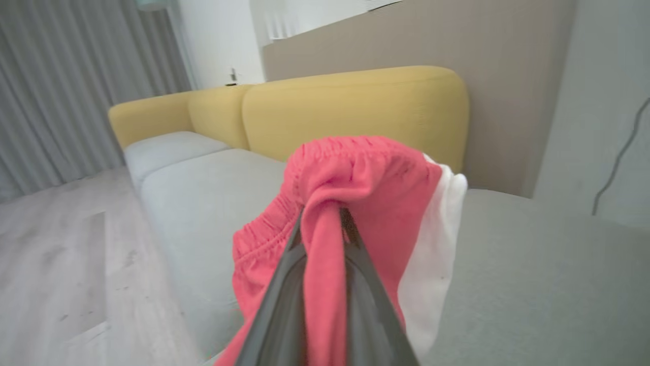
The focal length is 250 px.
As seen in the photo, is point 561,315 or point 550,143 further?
point 550,143

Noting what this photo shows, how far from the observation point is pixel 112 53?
2417 millimetres

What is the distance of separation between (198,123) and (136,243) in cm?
120.5

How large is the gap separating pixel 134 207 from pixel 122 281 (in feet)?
2.689

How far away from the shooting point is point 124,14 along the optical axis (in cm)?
239.1

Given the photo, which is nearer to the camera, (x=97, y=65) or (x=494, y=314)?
(x=494, y=314)

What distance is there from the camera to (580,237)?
17.91 inches

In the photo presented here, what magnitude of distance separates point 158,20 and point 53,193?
2062 mm

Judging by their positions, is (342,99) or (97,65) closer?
(342,99)

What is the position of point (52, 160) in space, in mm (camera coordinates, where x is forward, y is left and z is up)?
(2314, 2709, 328)

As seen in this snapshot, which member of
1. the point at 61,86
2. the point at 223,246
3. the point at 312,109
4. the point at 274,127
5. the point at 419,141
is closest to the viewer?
the point at 223,246

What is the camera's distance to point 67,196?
6.662 feet

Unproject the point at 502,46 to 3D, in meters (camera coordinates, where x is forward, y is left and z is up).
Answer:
(0.664, -0.492, 0.411)

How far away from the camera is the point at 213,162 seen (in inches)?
46.28

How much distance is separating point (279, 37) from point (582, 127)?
1.594 m

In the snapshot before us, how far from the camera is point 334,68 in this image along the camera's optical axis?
1.163m

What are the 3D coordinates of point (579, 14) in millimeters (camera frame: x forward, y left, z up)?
(669, -746, 526)

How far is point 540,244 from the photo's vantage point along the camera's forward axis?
0.449m

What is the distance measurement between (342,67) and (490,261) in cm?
101.0

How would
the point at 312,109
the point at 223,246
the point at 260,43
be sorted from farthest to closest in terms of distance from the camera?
1. the point at 260,43
2. the point at 312,109
3. the point at 223,246

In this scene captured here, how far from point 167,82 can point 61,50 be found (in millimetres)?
930

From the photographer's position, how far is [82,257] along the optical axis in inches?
47.31

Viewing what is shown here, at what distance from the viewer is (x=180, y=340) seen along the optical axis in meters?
0.749
